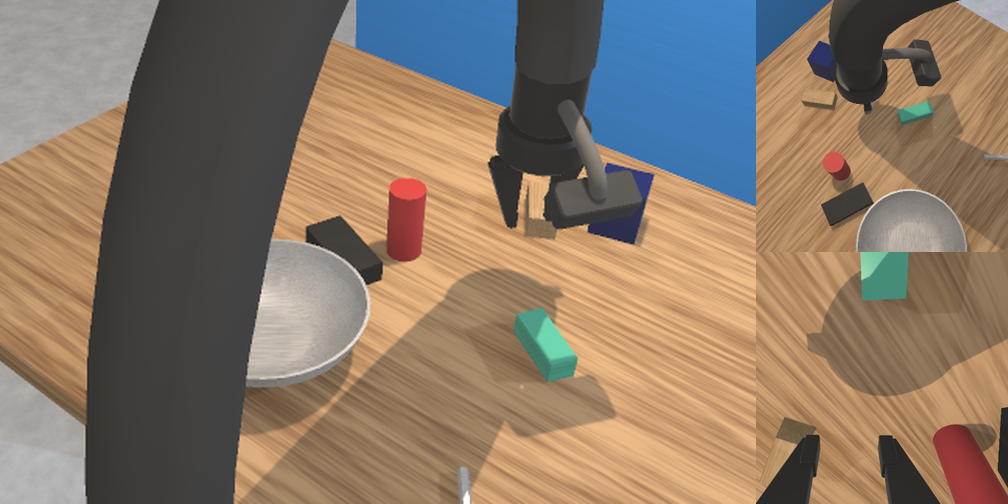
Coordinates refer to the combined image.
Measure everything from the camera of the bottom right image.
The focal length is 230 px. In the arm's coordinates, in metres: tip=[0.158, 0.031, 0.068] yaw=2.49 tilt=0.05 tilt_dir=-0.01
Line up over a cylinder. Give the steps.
Cylinder: at (975, 485)
Going straight down, the gripper lands at: (853, 368)
Error right in the picture ≈ 0.085 m
Error up in the picture ≈ -0.057 m
Picture right, in the arm's axes = (cos(yaw), sin(yaw)) = (cos(2.49), sin(2.49)) = (-0.795, 0.606)
Picture up, in the arm's axes = (-sin(yaw), cos(yaw)) = (-0.606, -0.795)
Move = error right × picture right + error up × picture up = 0.085 × (-0.795, 0.606) + (-0.057) × (-0.606, -0.795) = (-0.033, 0.097) m
Goal = tip + move = (0.158, 0.031) + (-0.033, 0.097) = (0.125, 0.128) m
Distance to move = √((-0.033)² + 0.097²) = 0.102 m
Lined up already (within 0.02 m)? 0.102 ≥ 0.02, so no
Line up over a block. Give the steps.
Block: at (784, 447)
Going straight down, the gripper lands at: (853, 368)
Error right in the picture ≈ -0.056 m
Error up in the picture ≈ -0.063 m
Picture right, in the arm's axes = (cos(yaw), sin(yaw)) = (cos(2.49), sin(2.49)) = (-0.795, 0.606)
Picture up, in the arm's axes = (-sin(yaw), cos(yaw)) = (-0.606, -0.795)
Move = error right × picture right + error up × picture up = -0.056 × (-0.795, 0.606) + (-0.063) × (-0.606, -0.795) = (0.083, 0.016) m
Goal = tip + move = (0.158, 0.031) + (0.083, 0.016) = (0.241, 0.047) m
Distance to move = √(0.083² + 0.016²) = 0.085 m
Lined up already (within 0.02 m)? 0.085 ≥ 0.02, so no
